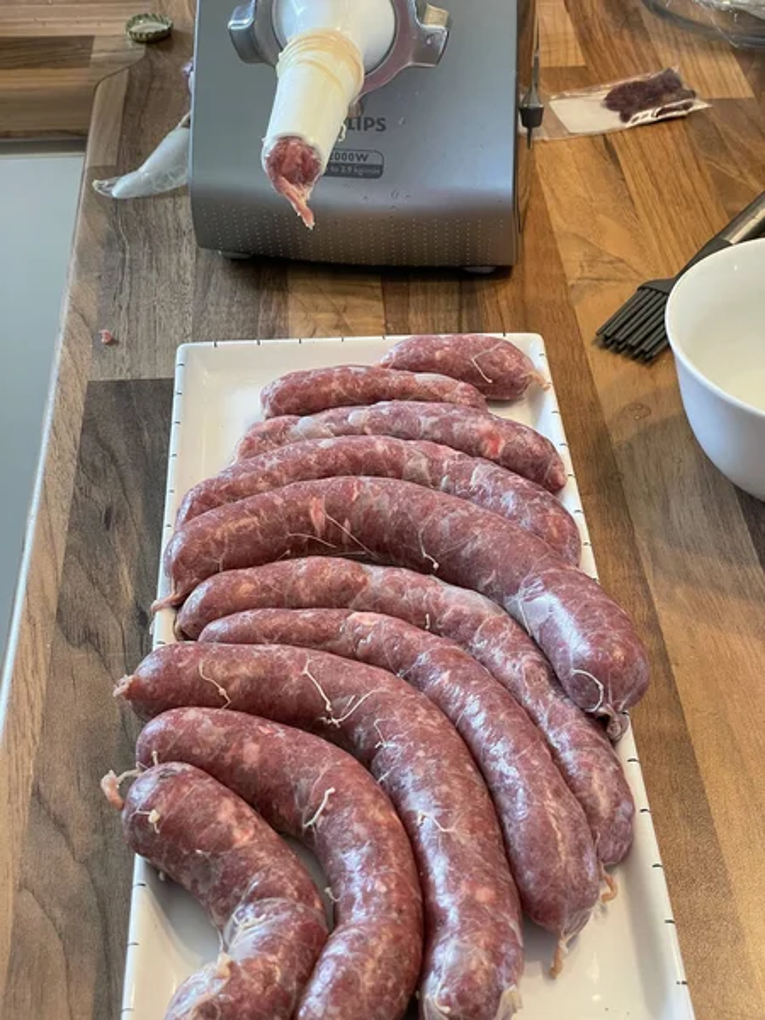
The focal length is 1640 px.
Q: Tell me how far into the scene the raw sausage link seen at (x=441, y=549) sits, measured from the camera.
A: 62 cm.
